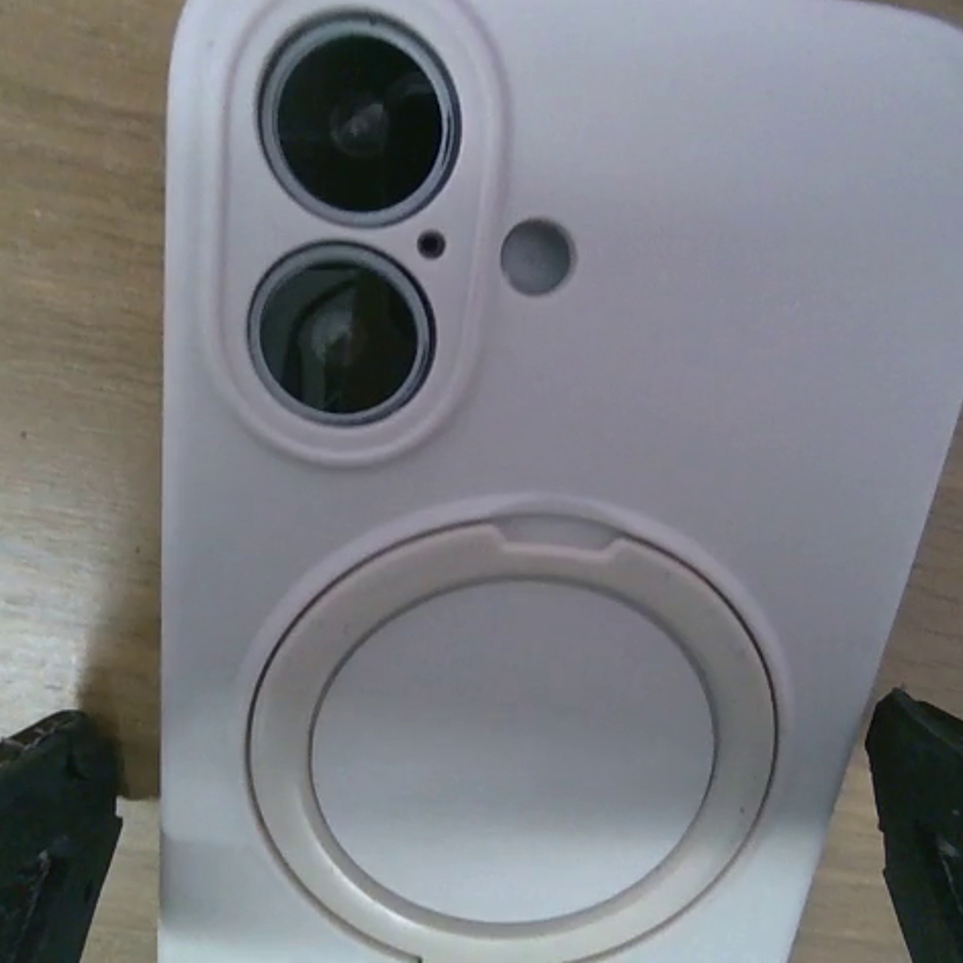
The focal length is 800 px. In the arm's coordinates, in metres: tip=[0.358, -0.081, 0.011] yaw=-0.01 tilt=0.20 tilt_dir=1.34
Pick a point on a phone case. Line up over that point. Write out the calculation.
Phone case: pixel (522, 645)
Going straight down, the gripper lands at: (491, 750)
Error right in the image: about 0.003 m
Error up in the image: about 0.019 m
Image right, in the arm's axes = (cos(yaw), sin(yaw)) = (cos(-0.01), sin(-0.01)) = (1.000, -0.010)
Image up, in the arm's axes = (-sin(yaw), cos(yaw)) = (0.010, 1.000)
Move = error right * image right + error up * image up = 0.003 * (1.000, -0.010) + 0.019 * (0.010, 1.000) = (0.003, 0.019) m
Goal = tip + move = (0.358, -0.081) + (0.003, 0.019) = (0.361, -0.062) m
Length of the move = sqrt(0.003^2 + 0.019^2) = 0.019 m
Already lined up (within 0.02 m)? 0.019 < 0.02, so yes
